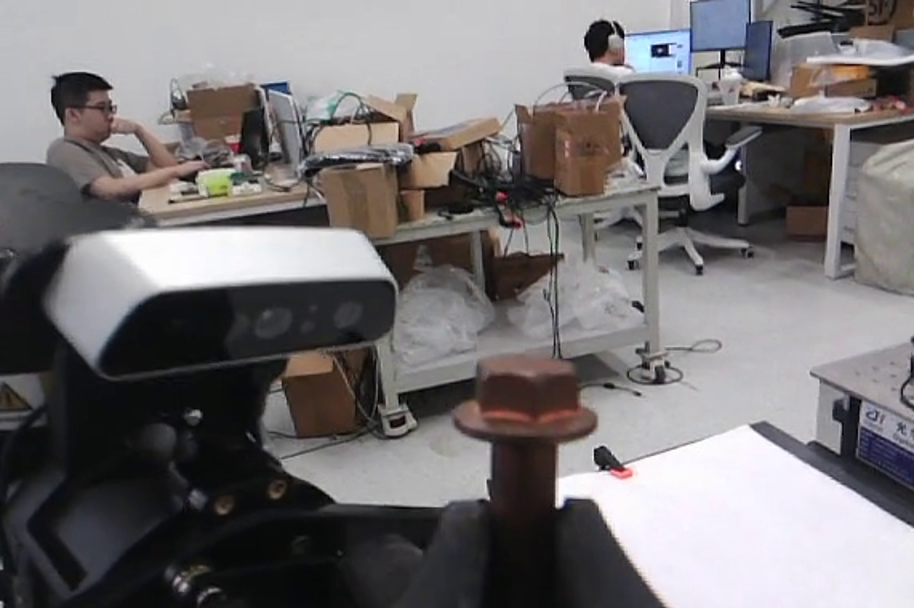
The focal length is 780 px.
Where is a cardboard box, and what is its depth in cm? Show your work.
Pixel: (215, 108)
Edge pixels: (222, 88), (226, 139)
Apparent size = √((226 − 222)² + (139 − 88)²) = 51 px
True size ≈ 22.0 cm
Depth = focal length × true size / apparent size = 780 × 22.0 / 51 = 336.5 cm
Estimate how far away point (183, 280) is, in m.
0.144
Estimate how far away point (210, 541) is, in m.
0.168
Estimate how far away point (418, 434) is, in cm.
246.4
